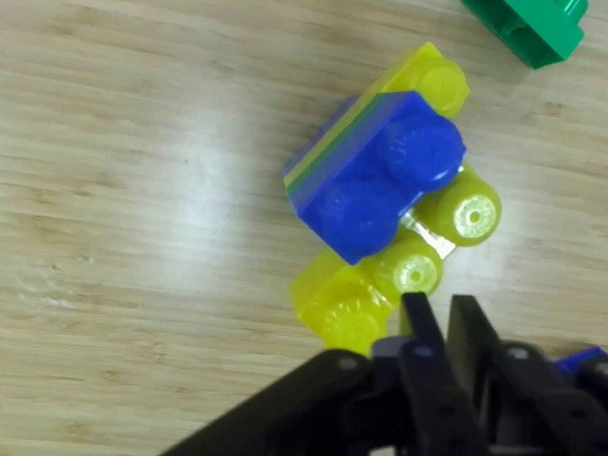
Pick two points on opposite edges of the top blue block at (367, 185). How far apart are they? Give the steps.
Real size ≈ 5.9 cm
Endpoints: (319, 236), (437, 114)
Apparent size = √((437 − 319)² + (236 − 114)²) = 170 px
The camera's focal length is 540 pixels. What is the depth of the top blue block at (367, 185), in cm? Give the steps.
Depth = focal length × real size ÷ apparent size = 540 × 5.9 ÷ 170 = 18.7 cm
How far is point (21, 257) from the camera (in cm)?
31.0
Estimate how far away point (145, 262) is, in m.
0.322
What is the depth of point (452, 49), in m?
0.311
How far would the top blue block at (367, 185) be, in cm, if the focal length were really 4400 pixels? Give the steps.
Depth = focal length × real size ÷ apparent size = 4400 × 5.9 ÷ 170 = 152.7 cm
